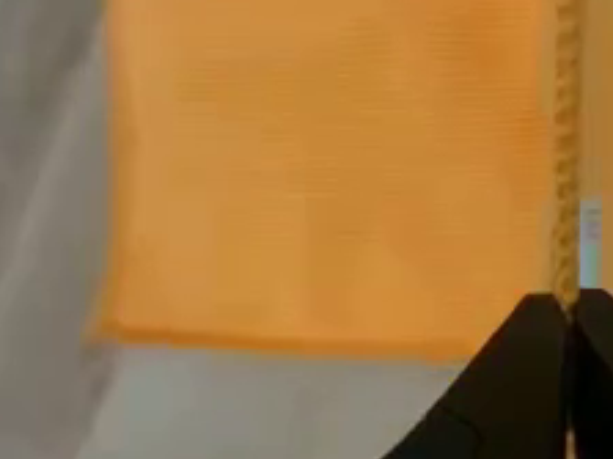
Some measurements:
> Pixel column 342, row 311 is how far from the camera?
9.5 inches.
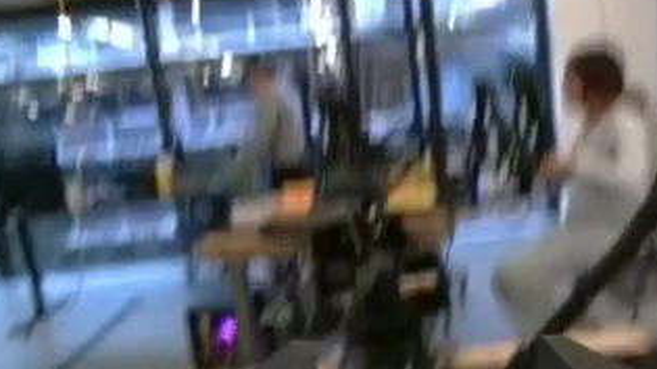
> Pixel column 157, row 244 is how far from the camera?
169.5 inches.
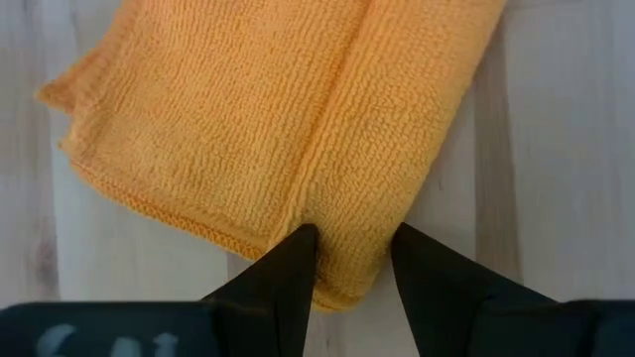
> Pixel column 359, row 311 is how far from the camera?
4.6 inches.
